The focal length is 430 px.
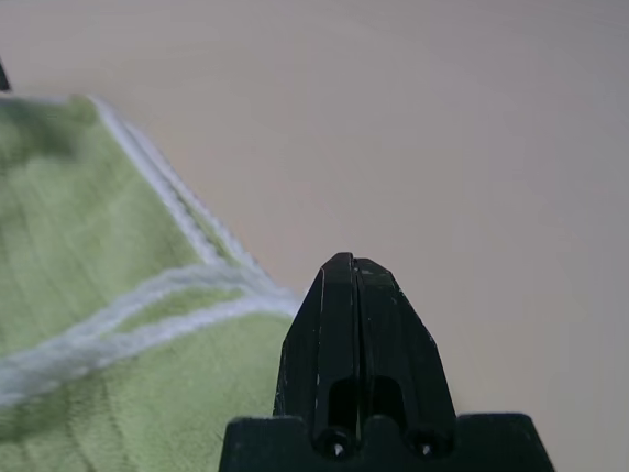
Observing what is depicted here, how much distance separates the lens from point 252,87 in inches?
14.22

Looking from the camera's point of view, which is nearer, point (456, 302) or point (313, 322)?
point (313, 322)

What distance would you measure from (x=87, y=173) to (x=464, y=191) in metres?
0.230

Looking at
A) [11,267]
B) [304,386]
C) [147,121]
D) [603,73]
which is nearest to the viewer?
[304,386]

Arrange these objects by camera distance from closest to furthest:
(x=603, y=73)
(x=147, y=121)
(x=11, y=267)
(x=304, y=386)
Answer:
1. (x=304, y=386)
2. (x=11, y=267)
3. (x=147, y=121)
4. (x=603, y=73)

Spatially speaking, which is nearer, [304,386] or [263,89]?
[304,386]

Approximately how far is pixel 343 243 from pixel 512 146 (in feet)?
0.566

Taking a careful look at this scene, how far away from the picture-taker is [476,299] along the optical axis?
215 millimetres

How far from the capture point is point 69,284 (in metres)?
0.193

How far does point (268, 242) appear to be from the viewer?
0.232 m

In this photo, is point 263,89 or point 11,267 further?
point 263,89

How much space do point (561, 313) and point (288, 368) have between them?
179mm

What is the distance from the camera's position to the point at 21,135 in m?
0.252

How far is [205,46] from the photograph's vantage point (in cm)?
41.7

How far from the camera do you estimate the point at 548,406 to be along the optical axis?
178mm

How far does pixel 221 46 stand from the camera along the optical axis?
42.0 centimetres

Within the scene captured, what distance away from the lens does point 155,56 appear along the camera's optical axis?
1.292 ft

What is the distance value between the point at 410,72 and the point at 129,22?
300 mm

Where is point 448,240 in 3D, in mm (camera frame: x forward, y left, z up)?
(244, -75, -3)

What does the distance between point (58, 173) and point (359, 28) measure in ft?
1.212

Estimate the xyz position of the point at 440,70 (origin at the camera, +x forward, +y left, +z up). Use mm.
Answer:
(414, -120, 157)

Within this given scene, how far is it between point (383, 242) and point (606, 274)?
0.121m

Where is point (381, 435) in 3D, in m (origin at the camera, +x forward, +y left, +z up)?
(0.066, -0.010, -0.030)
